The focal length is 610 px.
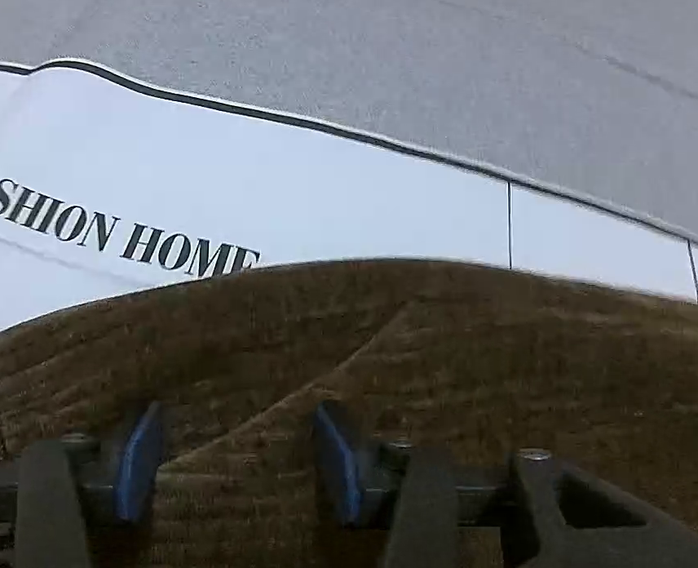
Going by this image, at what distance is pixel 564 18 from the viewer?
0.336 meters

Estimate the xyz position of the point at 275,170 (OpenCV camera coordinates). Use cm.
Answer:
(-2.8, -4.3, 22.7)

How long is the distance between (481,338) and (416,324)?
0.73 inches

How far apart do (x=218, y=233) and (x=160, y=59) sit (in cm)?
10.1

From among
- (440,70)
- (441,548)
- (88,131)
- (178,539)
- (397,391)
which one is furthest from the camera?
(440,70)

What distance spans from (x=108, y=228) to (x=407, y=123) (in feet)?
0.433

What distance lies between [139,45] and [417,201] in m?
0.145

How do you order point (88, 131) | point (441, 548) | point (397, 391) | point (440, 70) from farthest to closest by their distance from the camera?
point (440, 70) → point (88, 131) → point (397, 391) → point (441, 548)

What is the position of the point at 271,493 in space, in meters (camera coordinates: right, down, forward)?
(-0.017, 0.049, 0.135)

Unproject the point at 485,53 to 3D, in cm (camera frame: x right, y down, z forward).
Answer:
(7.4, -11.8, 29.6)

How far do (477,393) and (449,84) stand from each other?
0.562ft

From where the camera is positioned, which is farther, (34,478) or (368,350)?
(368,350)

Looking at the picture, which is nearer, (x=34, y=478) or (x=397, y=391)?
(x=34, y=478)

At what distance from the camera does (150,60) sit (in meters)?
0.248

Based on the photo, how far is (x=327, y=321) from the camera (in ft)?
0.505

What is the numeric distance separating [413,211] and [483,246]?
0.099 feet

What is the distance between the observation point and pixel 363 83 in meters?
0.263

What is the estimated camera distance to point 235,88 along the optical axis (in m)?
0.247

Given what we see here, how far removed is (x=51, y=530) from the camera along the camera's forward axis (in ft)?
0.226

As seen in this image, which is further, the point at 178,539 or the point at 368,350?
the point at 368,350

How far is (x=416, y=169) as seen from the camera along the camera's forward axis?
241 mm

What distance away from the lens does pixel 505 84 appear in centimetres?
28.4

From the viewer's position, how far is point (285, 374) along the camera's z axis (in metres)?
0.149
